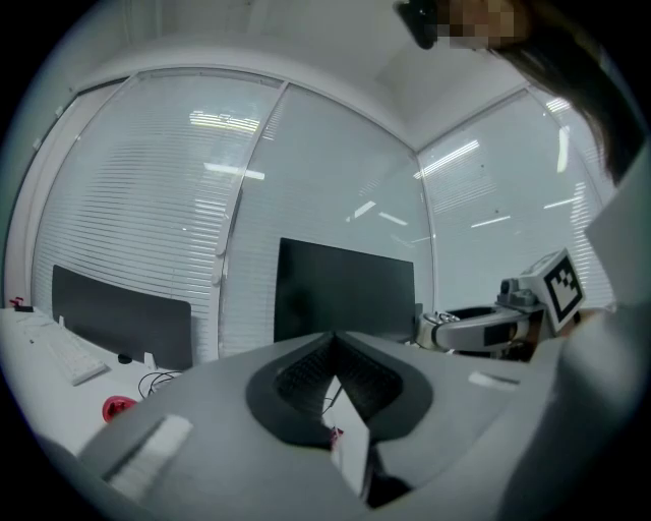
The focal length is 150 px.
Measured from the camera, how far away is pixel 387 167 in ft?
3.020

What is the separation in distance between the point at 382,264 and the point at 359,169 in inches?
22.82

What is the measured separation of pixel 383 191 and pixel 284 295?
82.9 centimetres

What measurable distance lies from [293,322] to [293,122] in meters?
0.945

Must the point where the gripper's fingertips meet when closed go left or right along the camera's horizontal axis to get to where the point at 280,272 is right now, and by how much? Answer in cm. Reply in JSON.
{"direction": "left", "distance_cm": 12.9}

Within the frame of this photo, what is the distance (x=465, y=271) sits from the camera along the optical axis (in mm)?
786

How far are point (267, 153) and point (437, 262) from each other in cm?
123.9

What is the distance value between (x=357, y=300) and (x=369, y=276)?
3.91 inches

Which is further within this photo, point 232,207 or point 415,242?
point 415,242

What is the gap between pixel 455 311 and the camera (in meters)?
0.182

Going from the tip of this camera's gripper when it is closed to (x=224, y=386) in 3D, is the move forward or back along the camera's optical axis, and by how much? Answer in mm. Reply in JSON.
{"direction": "back", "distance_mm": 69}

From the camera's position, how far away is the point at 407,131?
118.0 centimetres

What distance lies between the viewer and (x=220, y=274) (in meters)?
0.440

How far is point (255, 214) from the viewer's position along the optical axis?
531 millimetres

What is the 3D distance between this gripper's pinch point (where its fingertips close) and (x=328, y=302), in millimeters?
334

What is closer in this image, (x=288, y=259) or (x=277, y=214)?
(x=288, y=259)

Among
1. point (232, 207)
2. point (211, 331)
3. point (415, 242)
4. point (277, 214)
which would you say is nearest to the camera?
point (211, 331)

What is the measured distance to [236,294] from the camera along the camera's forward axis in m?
0.465

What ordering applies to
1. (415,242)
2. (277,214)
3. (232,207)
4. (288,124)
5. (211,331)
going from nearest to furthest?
(211,331) < (232,207) < (277,214) < (288,124) < (415,242)

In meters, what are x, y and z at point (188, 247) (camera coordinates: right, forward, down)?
(-0.461, 0.408, -0.036)

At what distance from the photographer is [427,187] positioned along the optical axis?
106.7 cm

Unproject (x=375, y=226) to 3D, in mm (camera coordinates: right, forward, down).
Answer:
(258, 781, -170)

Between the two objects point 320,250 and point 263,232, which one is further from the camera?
point 263,232

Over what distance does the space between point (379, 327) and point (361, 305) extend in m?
0.125

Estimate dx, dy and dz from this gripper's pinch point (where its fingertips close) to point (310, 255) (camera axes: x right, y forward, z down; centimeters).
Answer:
(-5.5, 32.3, -6.1)

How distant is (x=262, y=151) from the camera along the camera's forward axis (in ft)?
1.862

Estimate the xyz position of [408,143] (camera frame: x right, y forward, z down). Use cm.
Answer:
(74.7, 112.0, -105.6)
